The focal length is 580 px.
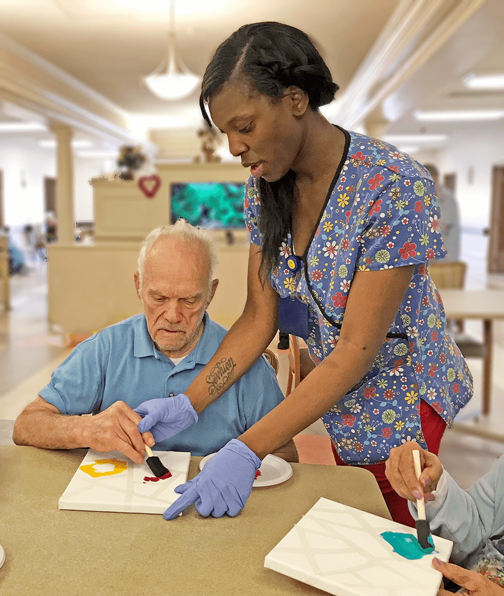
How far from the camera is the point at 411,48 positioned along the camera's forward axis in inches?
214

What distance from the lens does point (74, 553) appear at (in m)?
0.81

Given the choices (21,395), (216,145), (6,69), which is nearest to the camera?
(21,395)

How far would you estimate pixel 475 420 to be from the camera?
3713 millimetres

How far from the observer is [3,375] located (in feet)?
14.8

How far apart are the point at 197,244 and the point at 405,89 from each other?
5898 millimetres

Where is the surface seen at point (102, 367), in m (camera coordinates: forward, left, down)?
(1.38, 0.35, 0.16)

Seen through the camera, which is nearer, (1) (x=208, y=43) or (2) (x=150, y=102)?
(1) (x=208, y=43)

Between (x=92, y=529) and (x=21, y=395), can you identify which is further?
(x=21, y=395)

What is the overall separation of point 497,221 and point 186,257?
11730mm

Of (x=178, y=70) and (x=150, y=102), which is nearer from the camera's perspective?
(x=178, y=70)

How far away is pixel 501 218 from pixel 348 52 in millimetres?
6320

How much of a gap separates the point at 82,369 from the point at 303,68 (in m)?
0.81

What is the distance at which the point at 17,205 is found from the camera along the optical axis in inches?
555

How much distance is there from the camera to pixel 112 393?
1383 mm

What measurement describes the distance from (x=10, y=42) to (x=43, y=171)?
377 inches

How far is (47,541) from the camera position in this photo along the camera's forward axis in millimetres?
846

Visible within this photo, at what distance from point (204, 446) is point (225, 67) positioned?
32.4 inches

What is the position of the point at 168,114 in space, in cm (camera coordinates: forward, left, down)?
(1154, 166, -362)

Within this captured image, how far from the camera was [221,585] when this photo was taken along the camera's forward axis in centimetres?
76

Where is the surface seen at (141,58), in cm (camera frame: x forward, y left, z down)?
(718, 136, -294)

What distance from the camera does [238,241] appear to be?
6.14 meters

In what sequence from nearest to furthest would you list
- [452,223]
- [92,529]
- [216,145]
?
[92,529]
[452,223]
[216,145]
